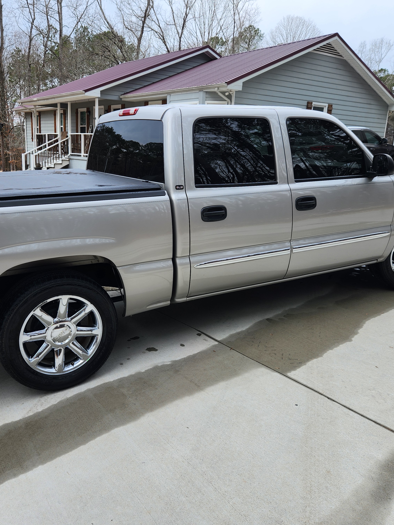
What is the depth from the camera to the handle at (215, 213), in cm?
323.3
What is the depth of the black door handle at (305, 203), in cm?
370.9
